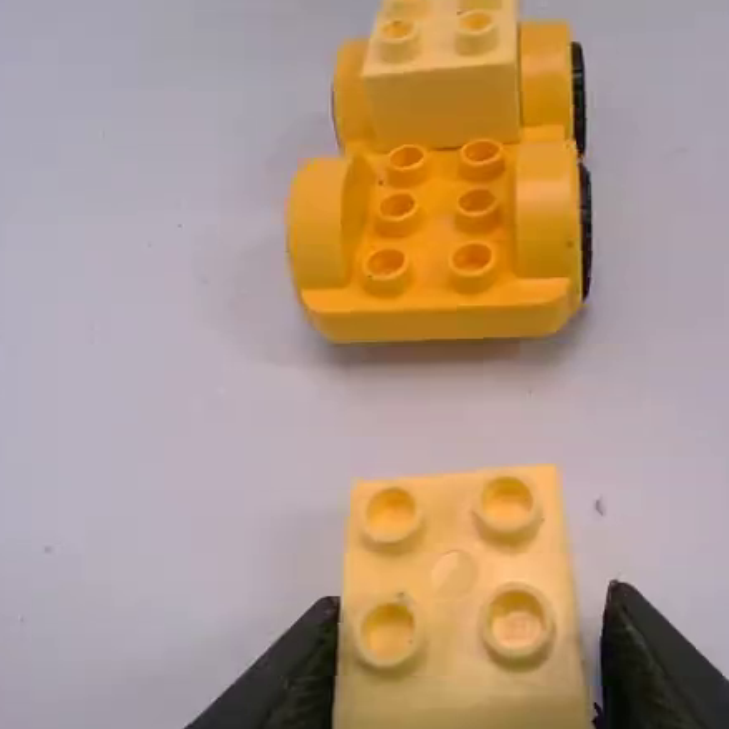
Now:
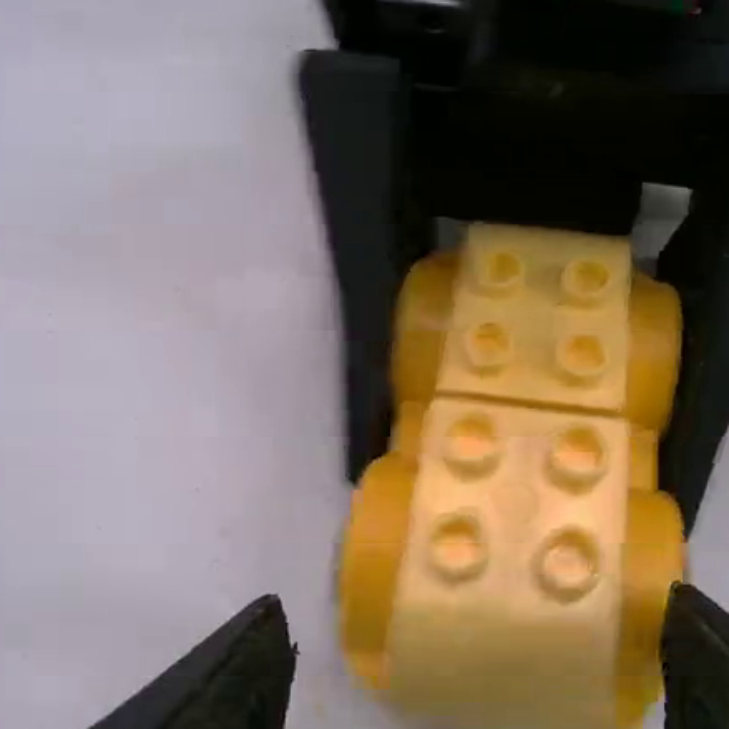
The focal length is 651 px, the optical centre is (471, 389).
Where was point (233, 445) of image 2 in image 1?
[188, 236]
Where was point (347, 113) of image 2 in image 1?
out of view
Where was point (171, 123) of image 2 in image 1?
[130, 40]
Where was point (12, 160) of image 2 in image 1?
out of view
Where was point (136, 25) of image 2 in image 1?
out of view
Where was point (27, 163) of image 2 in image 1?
[4, 84]
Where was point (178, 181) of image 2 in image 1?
[136, 75]
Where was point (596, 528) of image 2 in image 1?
moved
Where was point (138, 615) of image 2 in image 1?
[106, 360]
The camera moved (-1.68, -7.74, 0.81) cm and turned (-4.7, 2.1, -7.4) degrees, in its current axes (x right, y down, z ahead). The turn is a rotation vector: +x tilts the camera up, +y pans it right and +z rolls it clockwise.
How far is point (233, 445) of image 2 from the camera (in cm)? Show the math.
In image 1: (188, 236)
Lens distortion: small
Without the rotation = (188, 236) rotated by (4.7, -2.1, 7.4) degrees = (178, 137)
Disparity in y = 137 - 445 = -308 px
Pixels from centre = 137 - 389 = -252 px
Depth = (focal length · move down - pixels from centre · move ahead) / disparity = (651 · (-7.74) - (-252) · 0.81) / (-308) = (-5038.74 - (-204.12)) / (-308) = -4834.62 / (-308) = 15.7 cm
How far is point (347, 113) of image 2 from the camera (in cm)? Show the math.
In image 1: out of view, so can't triangulate
Estimated depth ≈ 11.3 cm
